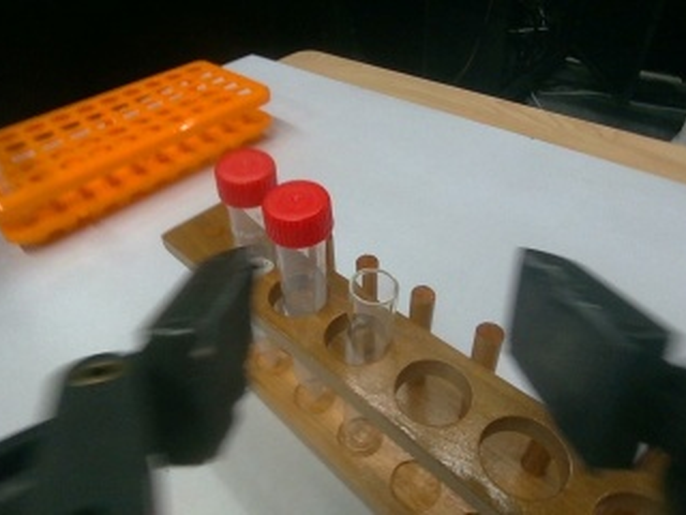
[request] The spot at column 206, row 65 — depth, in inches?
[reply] 18.4
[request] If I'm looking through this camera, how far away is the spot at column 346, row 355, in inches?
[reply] 6.0
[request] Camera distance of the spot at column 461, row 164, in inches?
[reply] 15.2
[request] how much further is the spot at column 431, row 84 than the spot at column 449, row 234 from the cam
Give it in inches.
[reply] 9.1
